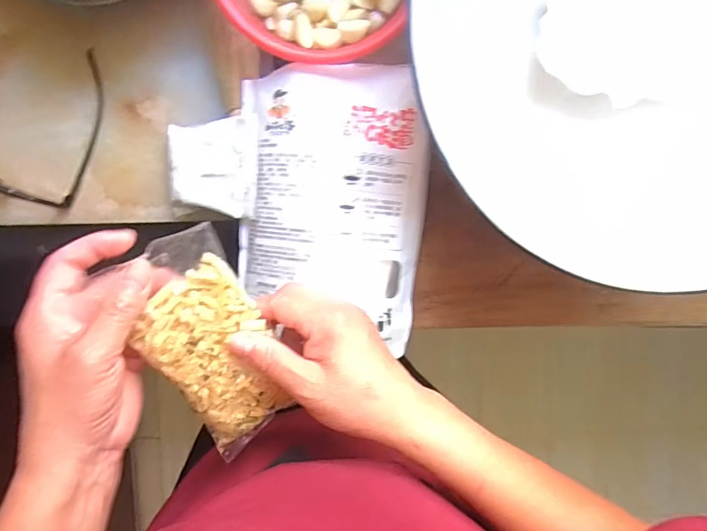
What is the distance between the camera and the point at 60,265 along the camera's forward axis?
0.270 m

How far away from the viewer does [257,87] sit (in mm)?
381

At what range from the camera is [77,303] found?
0.265 m

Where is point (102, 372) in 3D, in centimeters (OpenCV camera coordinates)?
(-13.0, 5.6, 24.3)

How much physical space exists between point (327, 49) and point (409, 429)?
0.935 ft

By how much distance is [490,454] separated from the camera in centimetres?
27.4

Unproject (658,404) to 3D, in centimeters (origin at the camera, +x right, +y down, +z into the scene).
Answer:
(87.0, 39.6, 133.6)

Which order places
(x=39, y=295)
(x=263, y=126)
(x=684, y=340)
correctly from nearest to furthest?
1. (x=39, y=295)
2. (x=263, y=126)
3. (x=684, y=340)

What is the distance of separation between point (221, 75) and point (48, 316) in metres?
0.246

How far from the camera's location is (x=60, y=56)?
428 mm

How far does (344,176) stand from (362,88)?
0.072m

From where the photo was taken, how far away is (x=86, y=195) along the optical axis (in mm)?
436

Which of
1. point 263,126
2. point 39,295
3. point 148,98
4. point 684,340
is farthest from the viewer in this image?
point 684,340

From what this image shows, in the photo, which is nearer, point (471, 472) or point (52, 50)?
point (471, 472)

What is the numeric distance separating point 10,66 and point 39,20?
49mm

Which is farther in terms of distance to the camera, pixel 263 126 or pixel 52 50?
pixel 52 50

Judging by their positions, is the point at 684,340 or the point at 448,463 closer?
the point at 448,463

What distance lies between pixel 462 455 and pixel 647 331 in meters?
1.342

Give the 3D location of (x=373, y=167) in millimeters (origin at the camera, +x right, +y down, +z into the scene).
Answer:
(16, -76, 362)

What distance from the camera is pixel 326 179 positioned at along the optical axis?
1.171ft

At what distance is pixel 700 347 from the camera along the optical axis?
4.412 ft

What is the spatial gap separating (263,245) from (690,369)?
4.802 feet

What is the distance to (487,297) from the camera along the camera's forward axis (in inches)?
16.89
